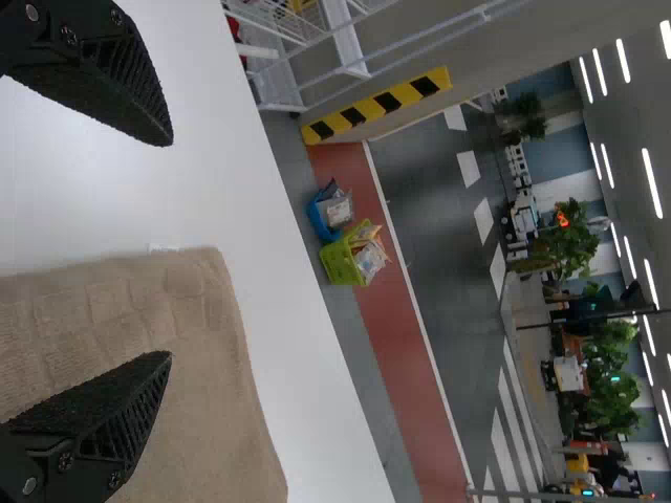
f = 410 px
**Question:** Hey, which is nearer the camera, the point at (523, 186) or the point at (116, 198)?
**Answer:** point at (116, 198)

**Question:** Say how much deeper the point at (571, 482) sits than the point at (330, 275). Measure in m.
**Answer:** 4.79

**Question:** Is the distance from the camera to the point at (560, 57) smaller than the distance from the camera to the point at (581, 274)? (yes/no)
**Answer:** Yes.

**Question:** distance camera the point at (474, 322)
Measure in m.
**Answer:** 4.70

